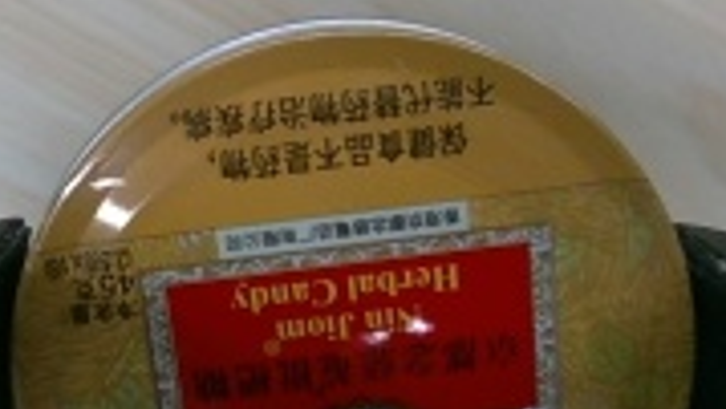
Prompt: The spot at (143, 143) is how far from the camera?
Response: 7.1 cm

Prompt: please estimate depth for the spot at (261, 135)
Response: 7.3 cm

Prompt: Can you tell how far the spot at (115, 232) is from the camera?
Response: 7.2 cm

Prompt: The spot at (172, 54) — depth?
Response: 14.0 cm

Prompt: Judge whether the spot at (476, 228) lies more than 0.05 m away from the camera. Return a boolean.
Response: true

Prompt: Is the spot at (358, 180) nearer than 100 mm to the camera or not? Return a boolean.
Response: true

